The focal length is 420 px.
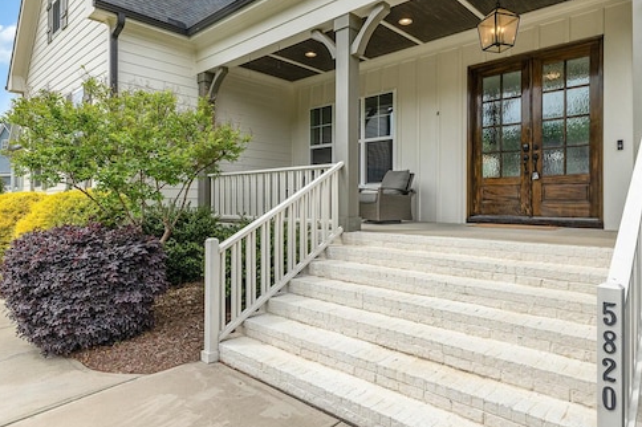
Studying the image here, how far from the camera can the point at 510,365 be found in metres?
2.32

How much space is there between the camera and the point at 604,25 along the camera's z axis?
15.2 feet

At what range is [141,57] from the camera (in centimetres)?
661

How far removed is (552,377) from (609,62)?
165 inches

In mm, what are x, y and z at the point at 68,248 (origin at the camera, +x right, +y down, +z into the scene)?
(-2235, 307, 3895)

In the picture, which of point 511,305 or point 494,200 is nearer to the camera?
point 511,305

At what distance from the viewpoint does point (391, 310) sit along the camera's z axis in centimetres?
319

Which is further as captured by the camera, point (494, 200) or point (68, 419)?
point (494, 200)

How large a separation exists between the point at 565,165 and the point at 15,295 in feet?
19.4

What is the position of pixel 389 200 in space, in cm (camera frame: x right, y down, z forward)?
(98, -18, 592)

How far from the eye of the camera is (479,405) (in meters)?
2.19

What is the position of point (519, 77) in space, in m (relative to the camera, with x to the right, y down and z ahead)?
(2.66, -1.82, 5.40)

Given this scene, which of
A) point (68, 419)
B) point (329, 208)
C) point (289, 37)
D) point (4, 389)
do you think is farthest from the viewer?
point (289, 37)

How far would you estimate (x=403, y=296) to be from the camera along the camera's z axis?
3.26 meters

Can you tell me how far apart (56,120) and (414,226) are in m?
4.17

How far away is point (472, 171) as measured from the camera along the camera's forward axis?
19.1 feet

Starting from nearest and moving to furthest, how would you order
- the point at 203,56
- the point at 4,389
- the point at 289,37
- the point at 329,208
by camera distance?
1. the point at 4,389
2. the point at 329,208
3. the point at 289,37
4. the point at 203,56

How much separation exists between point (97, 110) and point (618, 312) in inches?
186

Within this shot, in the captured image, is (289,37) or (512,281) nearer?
(512,281)

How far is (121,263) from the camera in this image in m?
3.91

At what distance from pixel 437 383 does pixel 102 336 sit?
287cm

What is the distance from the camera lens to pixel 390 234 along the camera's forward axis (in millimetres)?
4317

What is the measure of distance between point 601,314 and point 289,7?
204 inches
